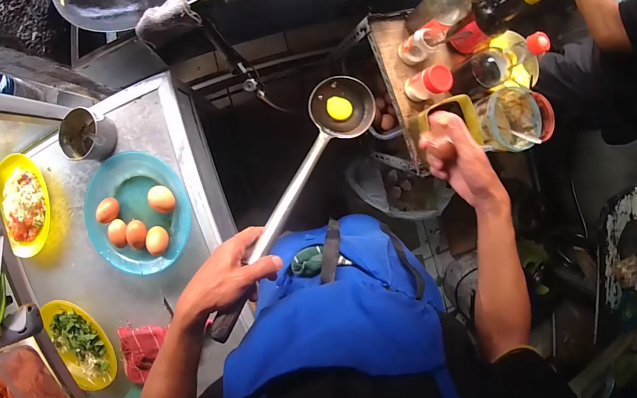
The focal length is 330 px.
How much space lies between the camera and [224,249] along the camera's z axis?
0.387m

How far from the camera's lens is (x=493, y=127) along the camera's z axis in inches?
20.26

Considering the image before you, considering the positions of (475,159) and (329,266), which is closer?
(475,159)

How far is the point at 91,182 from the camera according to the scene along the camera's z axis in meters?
0.506

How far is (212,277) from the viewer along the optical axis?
35.7 cm

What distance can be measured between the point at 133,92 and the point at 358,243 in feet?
1.651

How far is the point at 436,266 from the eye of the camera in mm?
1450

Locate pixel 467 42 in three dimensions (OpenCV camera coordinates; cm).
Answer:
(29.6, -31.4, 56.0)

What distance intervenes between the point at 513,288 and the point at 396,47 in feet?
1.645

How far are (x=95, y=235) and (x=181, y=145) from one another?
241 millimetres

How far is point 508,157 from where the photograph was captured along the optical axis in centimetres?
142.2

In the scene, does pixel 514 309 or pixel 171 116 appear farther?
pixel 171 116

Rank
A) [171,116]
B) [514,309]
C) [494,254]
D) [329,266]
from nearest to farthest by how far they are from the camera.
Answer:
1. [514,309]
2. [494,254]
3. [329,266]
4. [171,116]

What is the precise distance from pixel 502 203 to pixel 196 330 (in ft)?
1.382

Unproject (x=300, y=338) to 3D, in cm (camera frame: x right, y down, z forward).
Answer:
(-2.0, 14.5, 32.2)

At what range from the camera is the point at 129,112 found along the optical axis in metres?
0.532

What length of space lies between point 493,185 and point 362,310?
0.234m

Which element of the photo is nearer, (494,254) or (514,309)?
(514,309)

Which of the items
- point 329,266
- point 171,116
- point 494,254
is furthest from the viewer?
point 171,116

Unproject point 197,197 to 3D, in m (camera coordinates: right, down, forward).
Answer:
(-0.216, -0.003, 0.560)

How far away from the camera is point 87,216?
1.664 feet

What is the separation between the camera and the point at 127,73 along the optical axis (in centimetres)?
65.3

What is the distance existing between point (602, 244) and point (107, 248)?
1.195m
